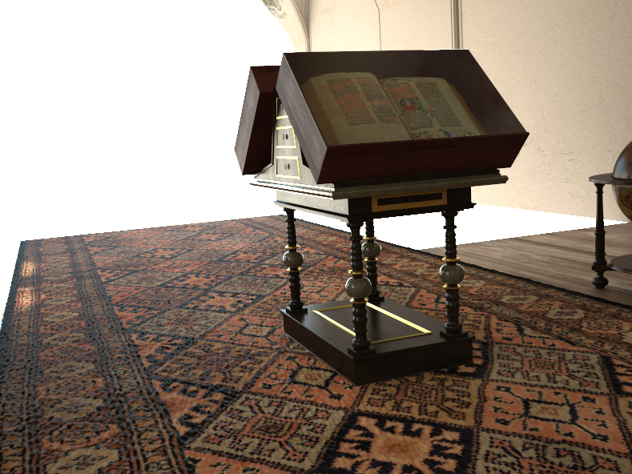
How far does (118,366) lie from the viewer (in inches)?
189

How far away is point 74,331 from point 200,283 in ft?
5.92

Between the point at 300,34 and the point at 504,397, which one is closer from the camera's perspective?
the point at 504,397

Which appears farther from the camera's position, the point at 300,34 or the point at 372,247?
the point at 300,34

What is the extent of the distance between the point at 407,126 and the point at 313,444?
5.71 feet

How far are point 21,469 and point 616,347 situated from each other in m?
3.55

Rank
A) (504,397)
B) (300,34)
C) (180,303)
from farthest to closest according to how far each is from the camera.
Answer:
(300,34) > (180,303) > (504,397)

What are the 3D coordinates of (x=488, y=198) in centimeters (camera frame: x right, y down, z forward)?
(318, -72, 1310)

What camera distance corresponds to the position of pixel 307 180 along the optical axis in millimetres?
4201

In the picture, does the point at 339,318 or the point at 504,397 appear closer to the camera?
the point at 504,397

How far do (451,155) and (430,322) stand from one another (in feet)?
4.25

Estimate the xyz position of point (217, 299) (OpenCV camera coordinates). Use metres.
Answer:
(-0.92, 0.58, 6.65)

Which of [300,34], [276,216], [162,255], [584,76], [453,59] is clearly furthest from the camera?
[300,34]

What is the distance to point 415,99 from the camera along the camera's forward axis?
4.04 m

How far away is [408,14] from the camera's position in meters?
14.9

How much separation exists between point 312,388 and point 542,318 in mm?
2100

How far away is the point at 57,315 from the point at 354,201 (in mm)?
3597

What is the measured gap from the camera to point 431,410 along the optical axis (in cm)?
374

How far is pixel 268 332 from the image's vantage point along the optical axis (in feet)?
17.7

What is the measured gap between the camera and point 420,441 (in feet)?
11.0

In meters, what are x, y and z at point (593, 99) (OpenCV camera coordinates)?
(4.06, -2.00, 10.35)

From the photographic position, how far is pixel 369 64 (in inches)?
165

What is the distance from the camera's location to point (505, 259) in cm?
781
